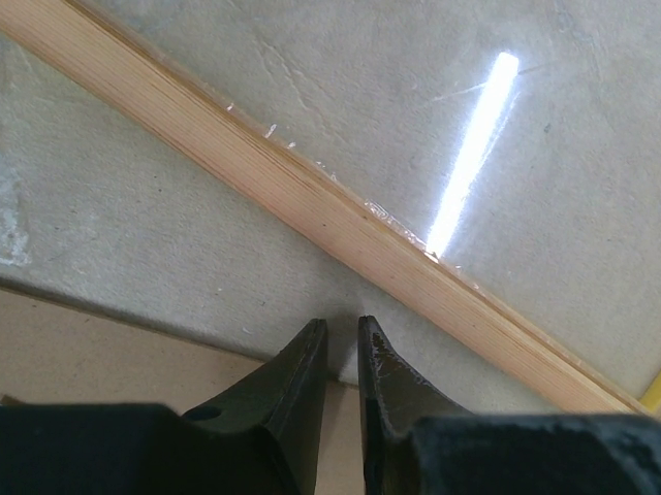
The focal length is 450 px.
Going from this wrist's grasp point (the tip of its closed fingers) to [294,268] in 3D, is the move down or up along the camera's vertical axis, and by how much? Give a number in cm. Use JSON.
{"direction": "up", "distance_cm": 1.9}

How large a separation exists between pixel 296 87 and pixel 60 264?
3.48 inches

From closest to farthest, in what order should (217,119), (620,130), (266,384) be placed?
1. (266,384)
2. (217,119)
3. (620,130)

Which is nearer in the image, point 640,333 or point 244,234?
point 244,234

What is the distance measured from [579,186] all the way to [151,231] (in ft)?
0.48

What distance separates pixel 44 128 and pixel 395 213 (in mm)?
106

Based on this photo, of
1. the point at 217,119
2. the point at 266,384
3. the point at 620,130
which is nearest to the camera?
the point at 266,384

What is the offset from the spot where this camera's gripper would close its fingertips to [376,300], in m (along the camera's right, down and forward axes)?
(0.011, -0.008, 0.004)

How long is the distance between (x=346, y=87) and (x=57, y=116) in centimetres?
8.3

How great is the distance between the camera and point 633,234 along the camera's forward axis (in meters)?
0.16

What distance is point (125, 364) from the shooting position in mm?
144

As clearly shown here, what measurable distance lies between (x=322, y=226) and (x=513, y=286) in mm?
75

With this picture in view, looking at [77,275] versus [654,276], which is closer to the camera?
[77,275]

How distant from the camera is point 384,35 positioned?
5.45 inches

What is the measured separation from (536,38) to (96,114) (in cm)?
14.1

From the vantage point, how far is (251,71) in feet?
0.44

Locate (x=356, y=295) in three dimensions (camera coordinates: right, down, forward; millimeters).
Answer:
(9, 16, 151)

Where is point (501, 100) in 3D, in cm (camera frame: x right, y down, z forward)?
(5.8, -5.0, 14.7)

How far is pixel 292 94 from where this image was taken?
138mm

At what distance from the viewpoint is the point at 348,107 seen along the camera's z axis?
0.461 feet

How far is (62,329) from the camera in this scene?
0.14m

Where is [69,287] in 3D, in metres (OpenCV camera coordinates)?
(-0.078, 0.012, 0.139)

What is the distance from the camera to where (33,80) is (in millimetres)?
129

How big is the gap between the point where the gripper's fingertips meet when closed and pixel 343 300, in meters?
0.009

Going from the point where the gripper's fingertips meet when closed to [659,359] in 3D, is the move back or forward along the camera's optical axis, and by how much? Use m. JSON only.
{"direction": "forward", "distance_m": 0.025}

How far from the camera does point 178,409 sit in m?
0.15
